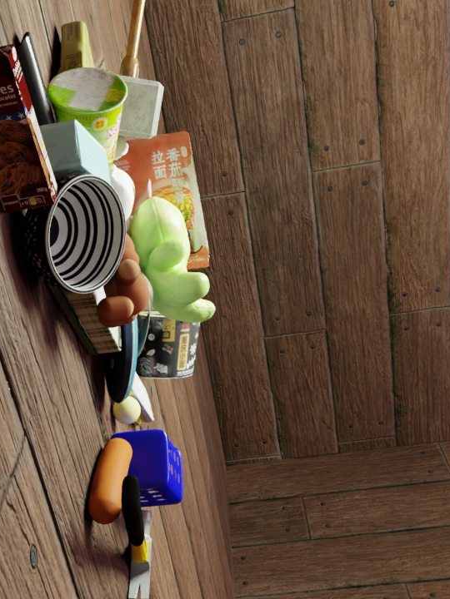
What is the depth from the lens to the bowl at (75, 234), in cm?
78.6
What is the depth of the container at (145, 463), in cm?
107.0
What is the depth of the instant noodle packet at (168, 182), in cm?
125.2
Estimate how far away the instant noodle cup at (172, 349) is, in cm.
133.1
